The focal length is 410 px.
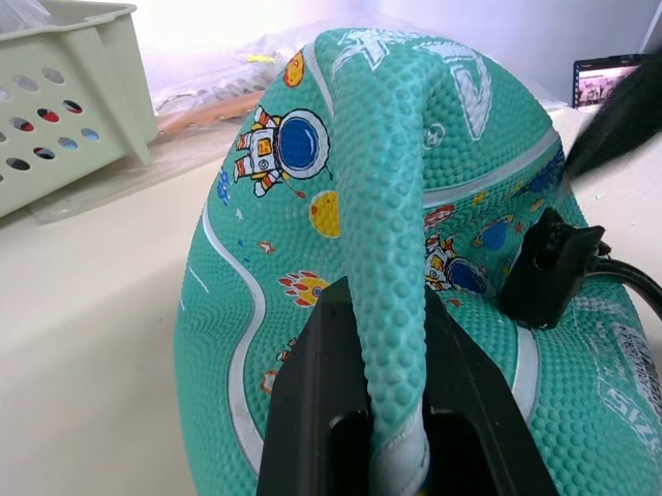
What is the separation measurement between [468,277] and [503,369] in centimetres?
3.2

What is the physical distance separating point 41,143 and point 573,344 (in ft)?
1.09

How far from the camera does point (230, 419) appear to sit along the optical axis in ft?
0.30

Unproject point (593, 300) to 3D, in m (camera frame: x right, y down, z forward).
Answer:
(0.078, 0.016, 0.121)

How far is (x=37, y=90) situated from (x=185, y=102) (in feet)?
0.63

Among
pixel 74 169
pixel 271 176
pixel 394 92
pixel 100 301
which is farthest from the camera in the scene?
pixel 74 169

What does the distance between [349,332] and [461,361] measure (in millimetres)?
18

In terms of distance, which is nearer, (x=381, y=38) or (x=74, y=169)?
(x=381, y=38)

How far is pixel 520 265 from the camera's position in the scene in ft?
0.34

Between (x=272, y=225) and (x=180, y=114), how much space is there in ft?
1.21

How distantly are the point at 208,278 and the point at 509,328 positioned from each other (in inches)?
3.52

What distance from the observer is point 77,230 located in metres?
0.30

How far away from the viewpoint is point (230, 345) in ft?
0.36

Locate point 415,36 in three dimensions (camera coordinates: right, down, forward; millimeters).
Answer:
(18, -46, 88)

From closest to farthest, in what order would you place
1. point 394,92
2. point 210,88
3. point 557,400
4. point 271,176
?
point 394,92 → point 557,400 → point 271,176 → point 210,88

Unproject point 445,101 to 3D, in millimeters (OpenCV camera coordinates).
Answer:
(23, -29, 82)

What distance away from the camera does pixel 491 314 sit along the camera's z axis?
0.11 m

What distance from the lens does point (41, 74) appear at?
0.27 meters

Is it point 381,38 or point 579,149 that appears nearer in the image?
point 381,38

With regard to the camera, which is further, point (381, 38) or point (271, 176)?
point (271, 176)

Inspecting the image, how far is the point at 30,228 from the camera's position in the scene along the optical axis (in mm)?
294

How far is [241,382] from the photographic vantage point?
0.321ft

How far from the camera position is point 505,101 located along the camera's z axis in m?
0.10
